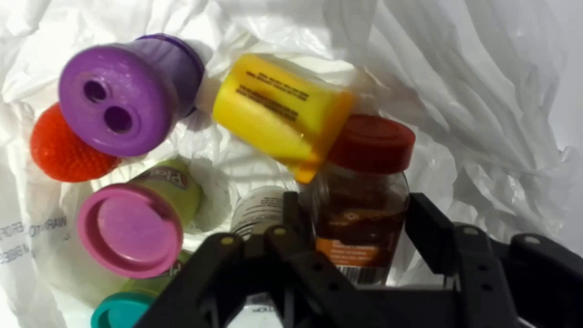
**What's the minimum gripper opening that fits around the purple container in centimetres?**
Approximately 4.3 cm

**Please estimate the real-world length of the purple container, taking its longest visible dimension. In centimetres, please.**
Approximately 6.1 cm

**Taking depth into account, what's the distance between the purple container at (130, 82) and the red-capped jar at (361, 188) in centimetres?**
Approximately 10.4 cm

